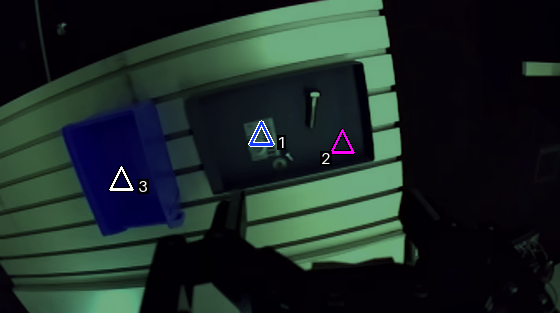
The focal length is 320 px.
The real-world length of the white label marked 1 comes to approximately 5.0 centimeters.
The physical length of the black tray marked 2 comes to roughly 21.1 centimeters.
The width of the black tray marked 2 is 12.9 centimeters.
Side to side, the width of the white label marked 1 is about 3.4 centimeters.
